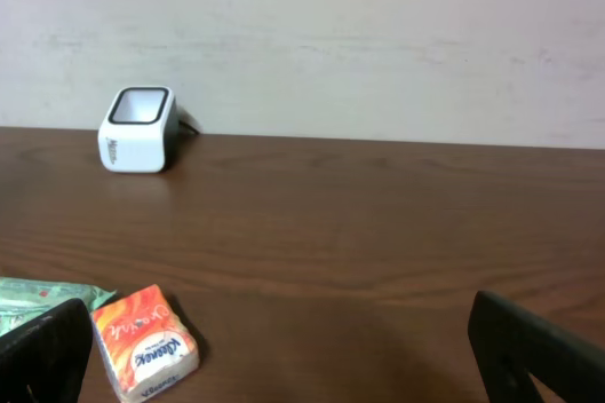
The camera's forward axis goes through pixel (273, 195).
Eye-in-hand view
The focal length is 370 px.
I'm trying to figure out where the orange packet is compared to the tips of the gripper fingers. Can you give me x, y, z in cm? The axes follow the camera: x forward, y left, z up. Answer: (14.3, 8.0, -6.3)
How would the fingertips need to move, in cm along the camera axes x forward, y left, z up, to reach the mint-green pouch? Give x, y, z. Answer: (18.0, 20.4, -4.4)
